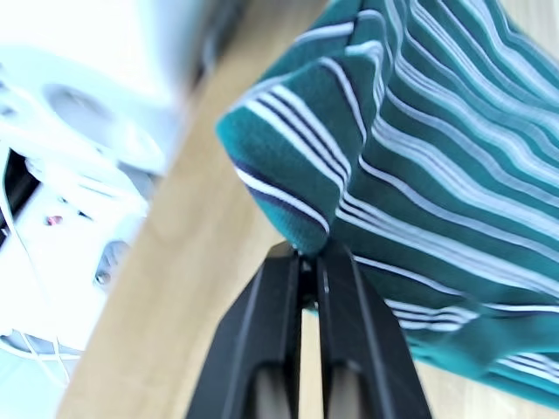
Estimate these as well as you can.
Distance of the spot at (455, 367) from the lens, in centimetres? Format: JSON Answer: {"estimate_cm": 14.5}
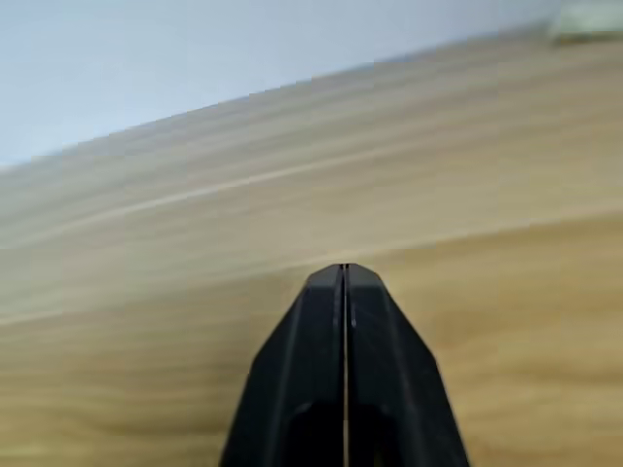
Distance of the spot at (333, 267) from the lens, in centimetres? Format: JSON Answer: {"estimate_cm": 9.1}
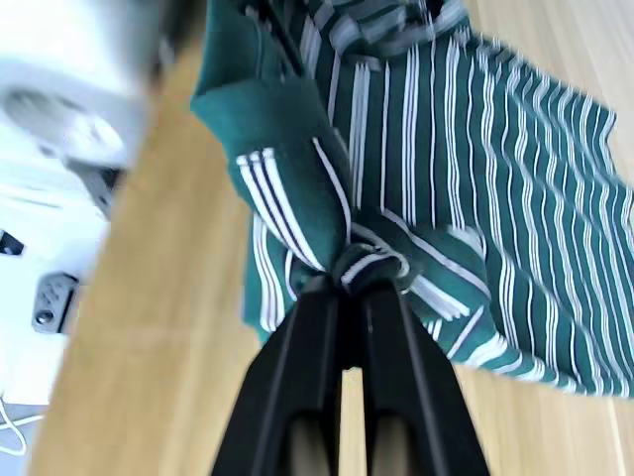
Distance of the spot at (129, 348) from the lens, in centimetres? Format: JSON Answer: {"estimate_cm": 13.7}
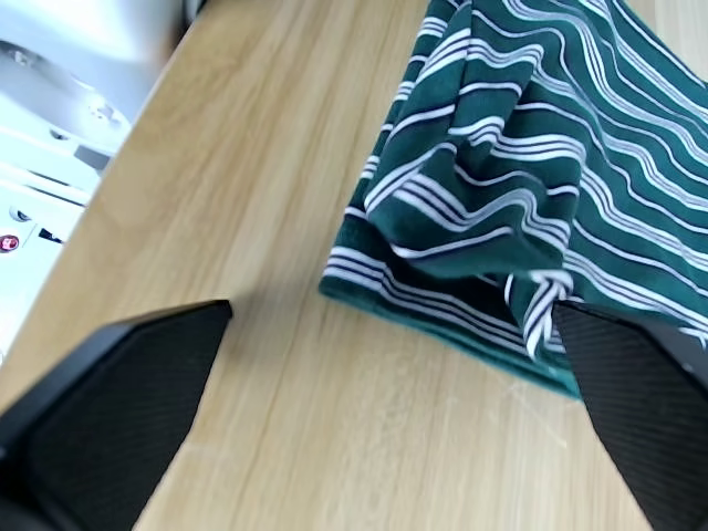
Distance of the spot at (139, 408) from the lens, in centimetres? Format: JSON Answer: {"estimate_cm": 6.4}
